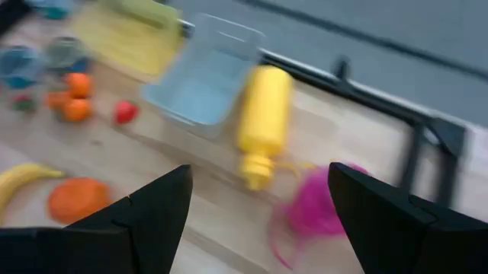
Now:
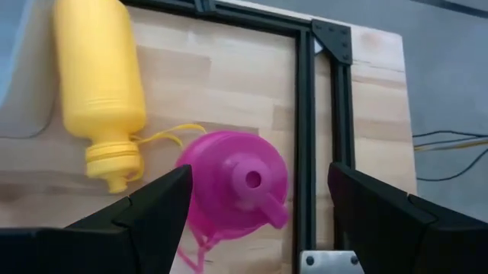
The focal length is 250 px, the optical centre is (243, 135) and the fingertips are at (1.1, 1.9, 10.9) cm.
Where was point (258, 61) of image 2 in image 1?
[374, 135]
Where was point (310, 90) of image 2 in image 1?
[411, 166]
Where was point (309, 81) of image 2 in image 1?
[412, 158]
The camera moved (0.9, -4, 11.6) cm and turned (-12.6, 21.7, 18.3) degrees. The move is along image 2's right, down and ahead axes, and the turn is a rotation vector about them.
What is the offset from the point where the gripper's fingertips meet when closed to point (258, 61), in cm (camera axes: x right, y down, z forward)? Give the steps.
Same point in image 1: (374, 135)
Lens distortion: small
With the camera's turn undone = (374, 135) rotated by (12.6, -21.7, -18.3) degrees = (258, 58)
Disparity in y = 58 - 61 = -3 px, too small to triangulate
Estimated depth ≈ 33.4 cm
Right of the camera = (x - centre x) × depth / focal length = (258 - 243) × 33.4 / 250 = 2.0 cm
Down from the camera = (y - centre y) × depth / focal length = (61 - 135) × 33.4 / 250 = -9.9 cm
From the fingertips = (right, down, depth) - fingertips = (2.0, -9.9, 33.4) - (1.1, 1.9, 10.9) = (0.9, -11.8, 22.5) cm
Between the fingers? no
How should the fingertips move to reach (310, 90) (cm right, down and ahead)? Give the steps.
Same point in image 1: (411, 166)
Lens distortion: small, but the parallax is too slight for a reliable depth
Estimated depth ≈ 32.2 cm
Right of the camera = (x - centre x) × depth / focal length = (310 - 243) × 32.2 / 250 = 8.6 cm
Down from the camera = (y - centre y) × depth / focal length = (90 - 135) × 32.2 / 250 = -5.8 cm
From the fingertips = (right, down, depth) - fingertips = (8.6, -5.8, 32.2) - (1.1, 1.9, 10.9) = (7.5, -7.7, 21.3) cm
Between the fingers? no
